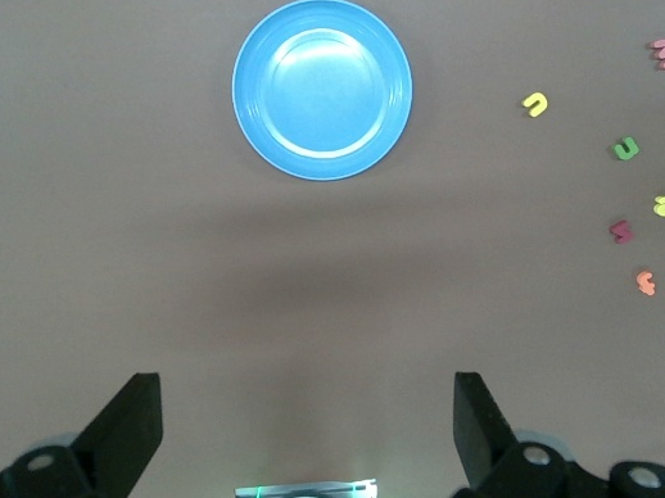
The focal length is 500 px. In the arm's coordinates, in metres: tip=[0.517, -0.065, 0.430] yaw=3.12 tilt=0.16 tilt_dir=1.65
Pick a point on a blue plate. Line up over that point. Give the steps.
Blue plate: at (321, 89)
Spot straight below the gripper: (325, 161)
Gap right in the image ≈ -0.002 m
Gap up in the image ≈ 0.082 m
Image right, in the arm's axes = (cos(yaw), sin(yaw)) = (cos(3.12), sin(3.12)) = (-1.000, 0.022)
Image up, in the arm's axes = (-sin(yaw), cos(yaw)) = (-0.022, -1.000)
Move = gap right × image right + gap up × image up = -0.002 × (-1.000, 0.022) + 0.082 × (-0.022, -1.000) = (0.000, -0.082) m
New position = tip + move = (0.517, -0.065) + (0.000, -0.082) = (0.517, -0.147) m
Distance to move = √(0.000² + (-0.082)²) = 0.082 m
Lined up already (within 0.02 m)? 0.082 ≥ 0.02, so no
